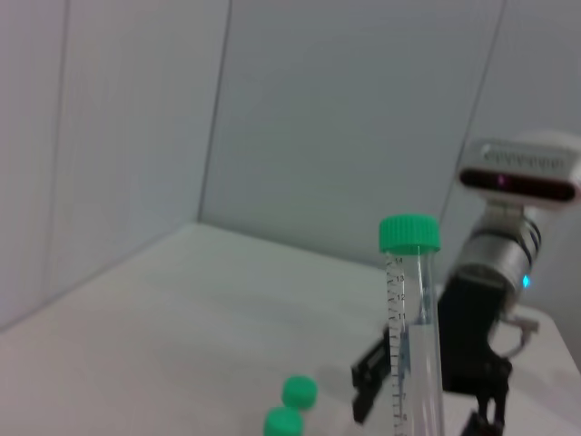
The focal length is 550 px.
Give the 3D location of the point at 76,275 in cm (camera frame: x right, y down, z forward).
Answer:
(-23.1, 6.2, 62.0)

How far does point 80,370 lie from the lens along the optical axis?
1.609 ft

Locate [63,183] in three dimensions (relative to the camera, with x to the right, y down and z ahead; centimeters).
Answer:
(-21.6, -3.6, 54.5)

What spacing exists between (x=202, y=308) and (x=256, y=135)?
0.323 meters

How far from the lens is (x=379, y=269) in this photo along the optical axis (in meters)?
0.875

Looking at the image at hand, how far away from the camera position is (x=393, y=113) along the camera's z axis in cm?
80.3

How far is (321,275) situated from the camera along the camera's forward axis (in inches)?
31.51

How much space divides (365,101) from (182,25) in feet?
0.922

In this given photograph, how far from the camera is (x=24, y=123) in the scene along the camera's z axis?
1.537 feet

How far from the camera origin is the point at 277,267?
79.8cm

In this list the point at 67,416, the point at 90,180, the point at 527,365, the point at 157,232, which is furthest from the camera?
the point at 157,232

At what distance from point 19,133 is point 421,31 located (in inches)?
21.25

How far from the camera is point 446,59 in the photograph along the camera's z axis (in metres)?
0.768

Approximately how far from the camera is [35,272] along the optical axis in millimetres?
547

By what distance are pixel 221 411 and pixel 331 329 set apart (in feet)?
0.692

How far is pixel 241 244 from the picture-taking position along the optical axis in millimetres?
857

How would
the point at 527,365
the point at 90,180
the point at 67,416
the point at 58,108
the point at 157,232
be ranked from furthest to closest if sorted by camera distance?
1. the point at 157,232
2. the point at 527,365
3. the point at 90,180
4. the point at 58,108
5. the point at 67,416

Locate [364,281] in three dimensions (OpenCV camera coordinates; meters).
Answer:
(0.118, 0.090, 0.813)

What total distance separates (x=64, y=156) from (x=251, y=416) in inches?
11.76

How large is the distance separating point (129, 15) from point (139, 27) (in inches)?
0.93

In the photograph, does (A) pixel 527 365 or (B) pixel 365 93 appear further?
(B) pixel 365 93

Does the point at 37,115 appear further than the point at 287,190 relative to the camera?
No

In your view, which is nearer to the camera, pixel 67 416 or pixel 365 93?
pixel 67 416
